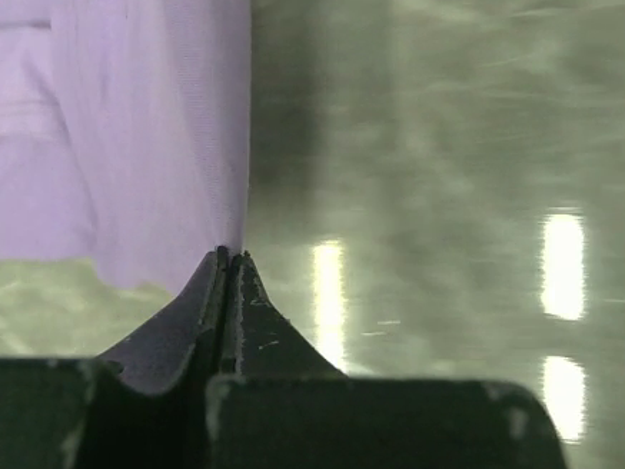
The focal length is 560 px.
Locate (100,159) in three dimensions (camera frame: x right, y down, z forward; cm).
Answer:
(-13.0, -4.6, 33.2)

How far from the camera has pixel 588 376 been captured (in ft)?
0.979

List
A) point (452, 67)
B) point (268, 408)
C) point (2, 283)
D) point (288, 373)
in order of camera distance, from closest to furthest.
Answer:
1. point (268, 408)
2. point (288, 373)
3. point (452, 67)
4. point (2, 283)

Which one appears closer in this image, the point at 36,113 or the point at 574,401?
the point at 574,401

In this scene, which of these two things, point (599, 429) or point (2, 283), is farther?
point (2, 283)

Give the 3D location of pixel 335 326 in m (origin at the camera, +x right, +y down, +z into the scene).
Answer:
(0.012, 0.051, 0.321)

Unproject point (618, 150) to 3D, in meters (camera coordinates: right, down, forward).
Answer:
(0.149, -0.041, 0.286)

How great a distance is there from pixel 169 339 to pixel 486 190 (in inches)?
9.55

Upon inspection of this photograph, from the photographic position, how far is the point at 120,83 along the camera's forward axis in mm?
322

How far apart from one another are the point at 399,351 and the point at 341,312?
3.7 cm

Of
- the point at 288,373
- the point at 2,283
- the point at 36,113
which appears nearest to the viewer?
the point at 288,373

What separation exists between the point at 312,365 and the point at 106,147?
0.940 ft

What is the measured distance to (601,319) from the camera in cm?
29.5

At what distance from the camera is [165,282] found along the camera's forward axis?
333mm

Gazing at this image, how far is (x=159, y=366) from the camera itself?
0.077 metres

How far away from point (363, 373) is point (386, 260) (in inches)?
2.54

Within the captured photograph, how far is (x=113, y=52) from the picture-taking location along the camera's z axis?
322mm

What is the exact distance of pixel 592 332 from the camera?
0.296m

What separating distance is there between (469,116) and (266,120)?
0.362 ft

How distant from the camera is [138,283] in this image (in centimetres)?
34.1

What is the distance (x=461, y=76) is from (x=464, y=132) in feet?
0.096

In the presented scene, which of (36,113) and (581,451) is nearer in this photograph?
(581,451)

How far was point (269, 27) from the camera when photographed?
31.4 cm
